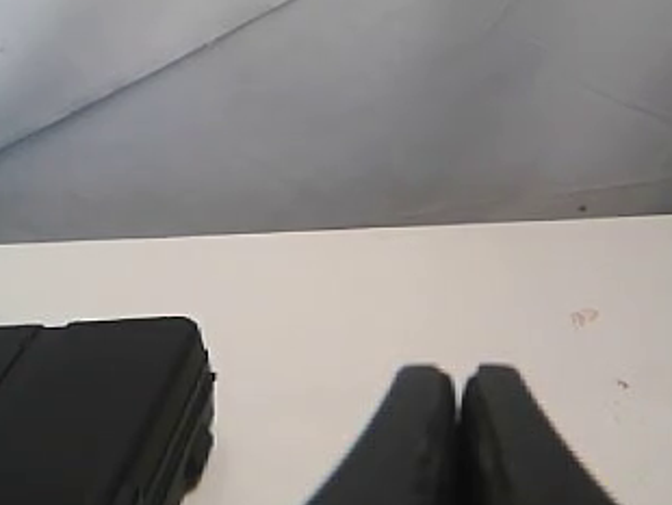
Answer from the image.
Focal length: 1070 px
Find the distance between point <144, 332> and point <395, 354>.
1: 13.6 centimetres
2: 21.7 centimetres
1
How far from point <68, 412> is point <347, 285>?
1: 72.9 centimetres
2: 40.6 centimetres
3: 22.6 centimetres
3
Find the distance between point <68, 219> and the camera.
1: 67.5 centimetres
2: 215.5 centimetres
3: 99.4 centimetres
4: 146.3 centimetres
3
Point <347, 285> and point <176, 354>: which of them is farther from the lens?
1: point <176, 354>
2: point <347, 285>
2
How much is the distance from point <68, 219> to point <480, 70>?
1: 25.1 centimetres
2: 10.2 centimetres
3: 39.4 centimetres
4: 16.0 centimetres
3
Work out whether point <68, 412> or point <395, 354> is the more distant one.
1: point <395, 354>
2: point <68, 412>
1
